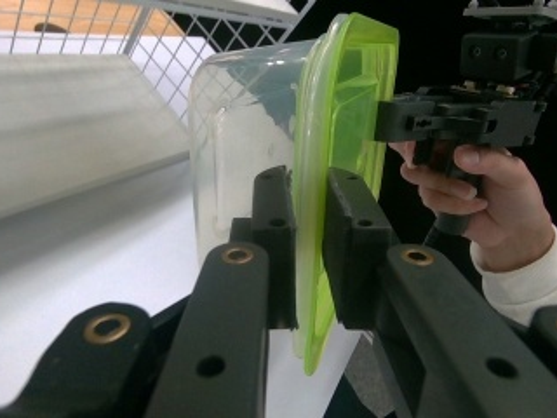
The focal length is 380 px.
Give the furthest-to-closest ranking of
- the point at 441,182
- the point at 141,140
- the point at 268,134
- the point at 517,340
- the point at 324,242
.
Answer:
1. the point at 141,140
2. the point at 441,182
3. the point at 268,134
4. the point at 324,242
5. the point at 517,340

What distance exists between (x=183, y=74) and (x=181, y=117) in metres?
0.104

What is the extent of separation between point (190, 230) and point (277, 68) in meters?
0.279

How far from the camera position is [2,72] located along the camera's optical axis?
0.337 m

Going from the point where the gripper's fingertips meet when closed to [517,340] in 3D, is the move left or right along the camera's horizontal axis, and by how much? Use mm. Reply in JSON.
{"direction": "right", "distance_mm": 29}

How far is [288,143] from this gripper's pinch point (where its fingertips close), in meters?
0.034

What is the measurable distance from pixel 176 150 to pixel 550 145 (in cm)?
105.7

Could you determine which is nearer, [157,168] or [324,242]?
[324,242]

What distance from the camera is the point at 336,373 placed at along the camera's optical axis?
0.399m

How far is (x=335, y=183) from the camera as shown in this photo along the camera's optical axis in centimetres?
10.2

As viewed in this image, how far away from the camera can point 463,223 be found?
307 mm

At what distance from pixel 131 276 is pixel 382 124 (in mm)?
235

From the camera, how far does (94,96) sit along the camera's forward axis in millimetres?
391

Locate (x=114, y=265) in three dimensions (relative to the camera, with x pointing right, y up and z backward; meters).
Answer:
(-0.137, -0.047, -0.314)

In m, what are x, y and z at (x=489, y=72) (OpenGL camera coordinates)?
(0.148, 0.096, -0.263)

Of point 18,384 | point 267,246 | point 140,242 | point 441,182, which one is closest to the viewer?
point 267,246

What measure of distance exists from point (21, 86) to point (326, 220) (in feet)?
1.180

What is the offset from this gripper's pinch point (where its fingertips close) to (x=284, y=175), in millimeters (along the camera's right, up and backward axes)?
(-3, 5, -5)

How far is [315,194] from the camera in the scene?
104 mm

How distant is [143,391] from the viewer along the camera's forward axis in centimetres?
5.5

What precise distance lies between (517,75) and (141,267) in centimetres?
32.3

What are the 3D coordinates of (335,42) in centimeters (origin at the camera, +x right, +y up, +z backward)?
(1.5, 4.5, -10.3)

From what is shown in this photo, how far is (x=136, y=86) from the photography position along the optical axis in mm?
443

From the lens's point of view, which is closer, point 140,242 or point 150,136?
point 140,242

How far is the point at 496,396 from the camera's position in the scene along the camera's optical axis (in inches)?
1.75

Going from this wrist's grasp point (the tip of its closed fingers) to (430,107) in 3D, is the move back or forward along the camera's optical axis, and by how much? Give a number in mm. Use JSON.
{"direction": "forward", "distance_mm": 127}
